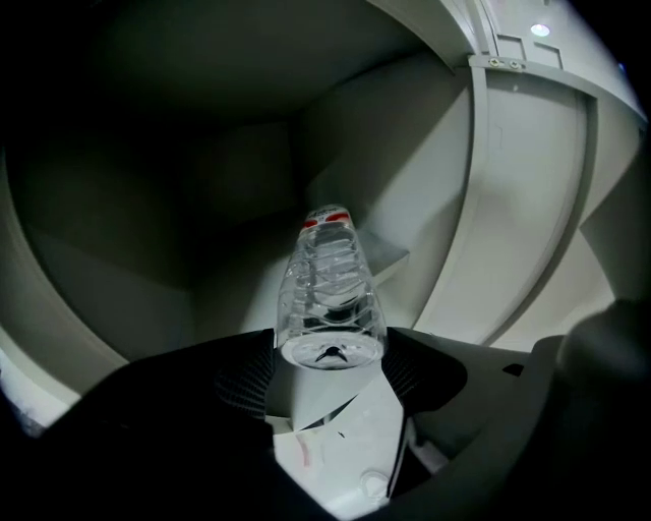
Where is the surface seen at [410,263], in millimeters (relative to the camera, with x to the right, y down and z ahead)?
(117, 7, 197)

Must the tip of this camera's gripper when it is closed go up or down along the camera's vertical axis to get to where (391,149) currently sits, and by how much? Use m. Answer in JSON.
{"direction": "up", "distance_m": 0.185}

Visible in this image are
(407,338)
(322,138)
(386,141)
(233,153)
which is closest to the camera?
(407,338)

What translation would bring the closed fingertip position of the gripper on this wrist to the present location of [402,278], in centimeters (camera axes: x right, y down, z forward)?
(10.8, -2.2, 10.8)

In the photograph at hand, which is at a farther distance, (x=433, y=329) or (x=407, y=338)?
(x=433, y=329)

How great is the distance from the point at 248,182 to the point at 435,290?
0.437 metres

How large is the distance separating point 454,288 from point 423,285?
45mm

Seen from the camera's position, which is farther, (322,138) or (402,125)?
(322,138)

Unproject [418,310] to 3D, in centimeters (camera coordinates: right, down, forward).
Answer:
(14.2, 8.2, 20.8)

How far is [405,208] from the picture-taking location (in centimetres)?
17.4

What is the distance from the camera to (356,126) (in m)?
0.177

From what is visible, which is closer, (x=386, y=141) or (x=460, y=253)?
(x=460, y=253)

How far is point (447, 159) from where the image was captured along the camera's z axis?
0.109 m

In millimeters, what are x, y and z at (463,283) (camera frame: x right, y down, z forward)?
(152, 28, 135)

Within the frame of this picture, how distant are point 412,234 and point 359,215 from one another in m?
0.096

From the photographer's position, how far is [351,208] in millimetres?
256

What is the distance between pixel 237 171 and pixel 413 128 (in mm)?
375

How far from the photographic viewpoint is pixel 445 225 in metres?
0.139

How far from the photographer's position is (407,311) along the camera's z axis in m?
0.229

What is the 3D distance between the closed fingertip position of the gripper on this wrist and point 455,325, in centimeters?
17.2

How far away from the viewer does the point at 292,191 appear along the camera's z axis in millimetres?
401

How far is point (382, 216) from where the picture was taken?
8.18 inches

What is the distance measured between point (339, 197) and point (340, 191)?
0.012 meters

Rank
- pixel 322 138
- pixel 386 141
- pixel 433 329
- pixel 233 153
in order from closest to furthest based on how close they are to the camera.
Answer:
pixel 386 141
pixel 433 329
pixel 322 138
pixel 233 153

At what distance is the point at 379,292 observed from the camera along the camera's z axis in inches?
10.78

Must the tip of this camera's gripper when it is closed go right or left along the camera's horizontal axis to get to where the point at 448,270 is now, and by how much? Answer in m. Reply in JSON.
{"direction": "right", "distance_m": 0.120}

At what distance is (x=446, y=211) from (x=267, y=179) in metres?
0.390
